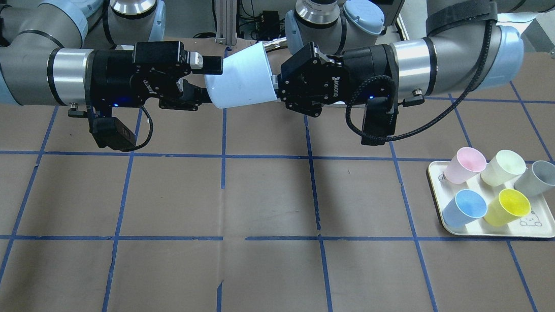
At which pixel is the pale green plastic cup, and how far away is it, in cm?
(506, 164), 94.0 cm
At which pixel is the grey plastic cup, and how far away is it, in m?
(535, 180), 0.898 m
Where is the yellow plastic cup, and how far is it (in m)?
(509, 205), 0.883 m
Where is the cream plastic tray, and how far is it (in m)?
(474, 206), 0.870 m
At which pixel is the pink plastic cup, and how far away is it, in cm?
(467, 162), 94.1 cm
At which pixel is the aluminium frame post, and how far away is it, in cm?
(226, 10), 109.2 cm
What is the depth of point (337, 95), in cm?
50.2
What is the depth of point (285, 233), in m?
0.864
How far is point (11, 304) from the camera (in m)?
0.753
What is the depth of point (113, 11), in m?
0.887
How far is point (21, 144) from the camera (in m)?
0.952
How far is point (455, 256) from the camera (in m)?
0.859
